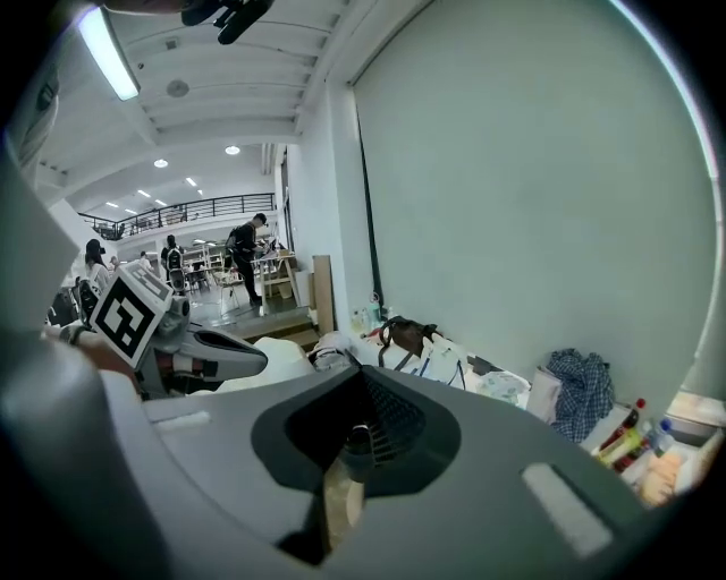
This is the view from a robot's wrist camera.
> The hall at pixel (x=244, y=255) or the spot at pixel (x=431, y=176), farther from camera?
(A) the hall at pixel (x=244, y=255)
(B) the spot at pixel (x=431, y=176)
A
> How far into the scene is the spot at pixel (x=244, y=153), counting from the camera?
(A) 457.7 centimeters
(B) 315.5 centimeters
A
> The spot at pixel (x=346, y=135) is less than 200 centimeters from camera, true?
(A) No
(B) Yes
B
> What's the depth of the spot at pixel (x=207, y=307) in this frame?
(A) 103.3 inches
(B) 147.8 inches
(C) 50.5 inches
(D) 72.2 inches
A
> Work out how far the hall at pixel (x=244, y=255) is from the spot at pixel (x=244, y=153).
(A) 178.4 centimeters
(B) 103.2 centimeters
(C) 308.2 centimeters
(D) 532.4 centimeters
D
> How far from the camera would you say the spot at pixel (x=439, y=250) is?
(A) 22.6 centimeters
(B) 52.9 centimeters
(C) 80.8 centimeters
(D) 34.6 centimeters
C
